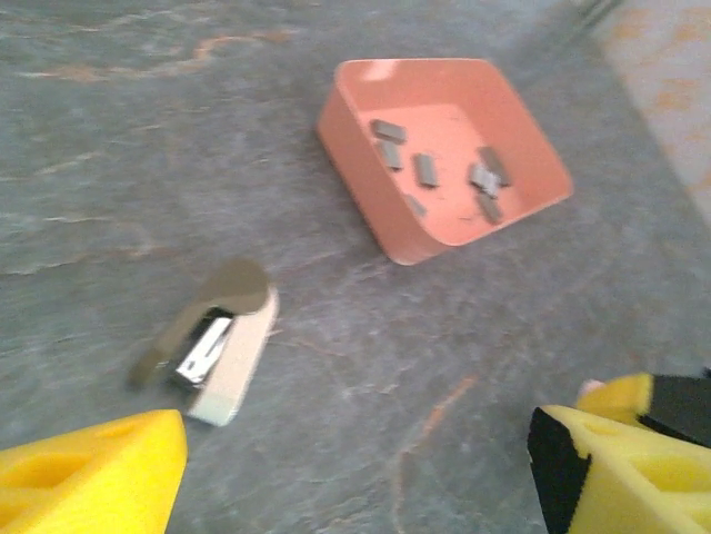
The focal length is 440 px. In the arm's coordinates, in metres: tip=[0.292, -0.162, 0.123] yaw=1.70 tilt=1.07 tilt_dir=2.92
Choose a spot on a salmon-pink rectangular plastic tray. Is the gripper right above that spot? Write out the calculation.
Salmon-pink rectangular plastic tray: pixel (458, 106)
Where the gripper would land: (214, 470)
Offset right in the picture ≈ 0.167 m
Offset up in the picture ≈ 0.298 m
Picture right, in the arm's axes = (cos(yaw), sin(yaw)) = (cos(1.70), sin(1.70)) = (-0.129, 0.992)
Picture up, in the arm's axes = (-sin(yaw), cos(yaw)) = (-0.992, -0.129)
Move = offset right × picture right + offset up × picture up = 0.167 × (-0.129, 0.992) + 0.298 × (-0.992, -0.129) = (-0.317, 0.127) m
Target = tip + move = (0.292, -0.162) + (-0.317, 0.127) = (-0.025, -0.035) m
Distance to move = √((-0.317)² + 0.127²) = 0.341 m
Lined up (within 0.02 m)? 0.341 ≥ 0.02, so no
